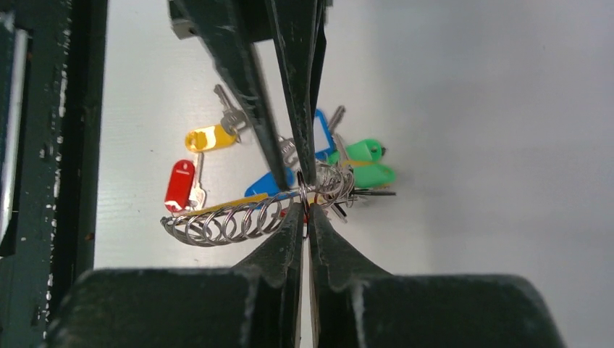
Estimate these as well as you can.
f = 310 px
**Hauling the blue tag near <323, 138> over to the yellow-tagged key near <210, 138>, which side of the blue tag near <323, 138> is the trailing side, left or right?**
Right.

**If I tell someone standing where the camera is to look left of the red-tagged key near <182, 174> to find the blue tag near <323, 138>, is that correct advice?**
No.

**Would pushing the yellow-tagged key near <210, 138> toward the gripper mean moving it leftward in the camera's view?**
No.

